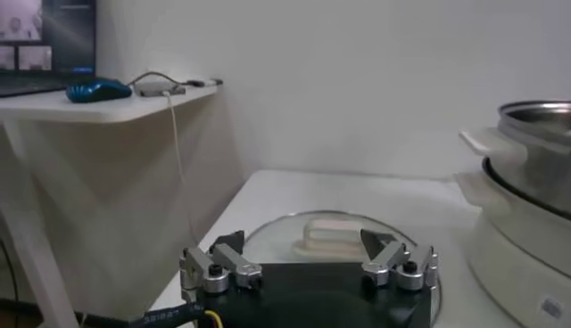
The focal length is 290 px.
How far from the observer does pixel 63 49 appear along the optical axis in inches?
28.59

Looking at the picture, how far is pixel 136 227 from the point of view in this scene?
0.928 m

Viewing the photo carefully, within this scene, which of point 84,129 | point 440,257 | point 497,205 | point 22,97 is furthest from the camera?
point 84,129

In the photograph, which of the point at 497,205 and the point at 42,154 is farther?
the point at 42,154

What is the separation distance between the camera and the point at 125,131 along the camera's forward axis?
81.3 cm

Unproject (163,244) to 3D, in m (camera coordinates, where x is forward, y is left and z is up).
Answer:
(0.928, 0.396, -0.248)

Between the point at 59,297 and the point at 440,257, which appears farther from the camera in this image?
the point at 59,297

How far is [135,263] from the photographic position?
98.4 cm

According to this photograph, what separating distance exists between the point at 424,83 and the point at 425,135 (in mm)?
114

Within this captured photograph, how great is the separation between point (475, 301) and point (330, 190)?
335 millimetres

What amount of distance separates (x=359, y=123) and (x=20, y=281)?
4.708 ft

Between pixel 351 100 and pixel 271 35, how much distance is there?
0.754 feet

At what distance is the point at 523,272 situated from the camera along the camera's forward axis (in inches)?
11.98

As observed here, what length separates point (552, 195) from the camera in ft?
0.892

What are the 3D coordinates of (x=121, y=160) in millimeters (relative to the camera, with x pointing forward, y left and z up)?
(849, 486, 17)

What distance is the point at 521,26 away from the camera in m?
0.551

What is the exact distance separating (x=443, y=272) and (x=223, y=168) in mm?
568

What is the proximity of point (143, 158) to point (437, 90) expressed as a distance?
2.537 ft

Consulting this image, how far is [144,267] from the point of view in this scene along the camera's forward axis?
38.78 inches

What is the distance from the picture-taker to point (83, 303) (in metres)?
1.123

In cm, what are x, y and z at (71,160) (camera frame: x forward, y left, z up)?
(88.7, 66.2, 1.8)

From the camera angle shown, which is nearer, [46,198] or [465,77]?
[465,77]

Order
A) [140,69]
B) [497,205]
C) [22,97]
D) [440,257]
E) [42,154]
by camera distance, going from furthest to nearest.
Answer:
[42,154] > [140,69] > [22,97] > [440,257] > [497,205]
